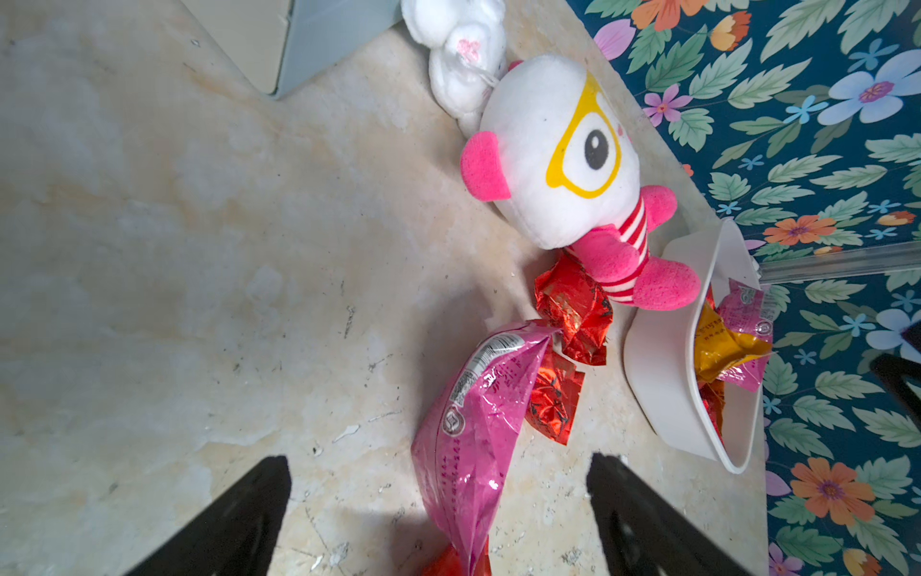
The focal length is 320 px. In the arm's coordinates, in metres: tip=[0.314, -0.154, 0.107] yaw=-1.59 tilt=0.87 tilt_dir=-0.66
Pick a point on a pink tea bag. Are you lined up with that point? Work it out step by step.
Pink tea bag: at (471, 426)
Where the gripper would land if lowered straight down: (345, 421)
Error right in the picture ≈ 0.052 m
Error up in the picture ≈ -0.001 m
Picture right, in the arm's axes = (cos(yaw), sin(yaw)) = (cos(-1.59), sin(-1.59)) = (-0.019, -1.000)
Picture up, in the arm's axes = (-sin(yaw), cos(yaw)) = (1.000, -0.019)
Move = error right × picture right + error up × picture up = 0.052 × (-0.019, -1.000) + (-0.001) × (1.000, -0.019) = (-0.002, -0.052) m
Goal = tip + move = (0.314, -0.154) + (-0.002, -0.052) = (0.312, -0.206) m
Distance to move = √((-0.002)² + (-0.052)²) = 0.052 m
Lined up (within 0.02 m)? 0.052 ≥ 0.02, so no
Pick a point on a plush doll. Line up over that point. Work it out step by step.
Plush doll: at (551, 161)
Where the gripper would land if lowered straight down: (345, 421)
Error right in the picture ≈ 0.082 m
Error up in the picture ≈ 0.131 m
Picture right, in the arm's axes = (cos(yaw), sin(yaw)) = (cos(-1.59), sin(-1.59)) = (-0.019, -1.000)
Picture up, in the arm's axes = (-sin(yaw), cos(yaw)) = (1.000, -0.019)
Move = error right × picture right + error up × picture up = 0.082 × (-0.019, -1.000) + 0.131 × (1.000, -0.019) = (0.129, -0.084) m
Goal = tip + move = (0.314, -0.154) + (0.129, -0.084) = (0.443, -0.238) m
Distance to move = √(0.129² + (-0.084)²) = 0.154 m
Lined up before moving (within 0.02 m)? 0.154 ≥ 0.02, so no
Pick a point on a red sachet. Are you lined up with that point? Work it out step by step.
Red sachet: at (573, 305)
Where the gripper would land if lowered straight down: (345, 421)
Error right in the picture ≈ 0.157 m
Error up in the picture ≈ 0.067 m
Picture right, in the arm's axes = (cos(yaw), sin(yaw)) = (cos(-1.59), sin(-1.59)) = (-0.019, -1.000)
Picture up, in the arm's axes = (-sin(yaw), cos(yaw)) = (1.000, -0.019)
Move = error right × picture right + error up × picture up = 0.157 × (-0.019, -1.000) + 0.067 × (1.000, -0.019) = (0.064, -0.158) m
Goal = tip + move = (0.314, -0.154) + (0.064, -0.158) = (0.378, -0.312) m
Distance to move = √(0.064² + (-0.158)²) = 0.170 m
Lined up (within 0.02 m)? 0.170 ≥ 0.02, so no
